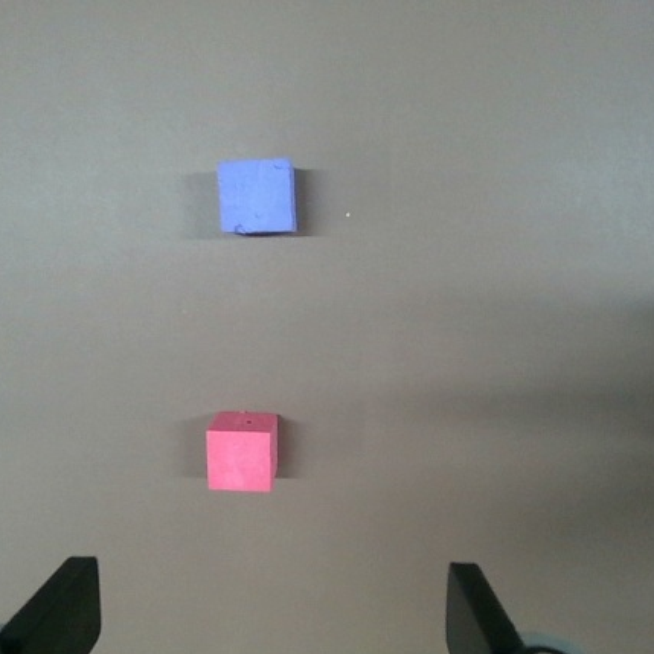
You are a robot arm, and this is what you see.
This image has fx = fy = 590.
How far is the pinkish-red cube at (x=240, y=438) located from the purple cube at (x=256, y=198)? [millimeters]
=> That's roughly 213mm.
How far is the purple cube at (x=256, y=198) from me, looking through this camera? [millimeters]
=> Its depth is about 494mm.
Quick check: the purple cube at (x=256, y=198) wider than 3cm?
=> yes
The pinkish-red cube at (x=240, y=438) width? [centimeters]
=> My estimate is 6.5cm.
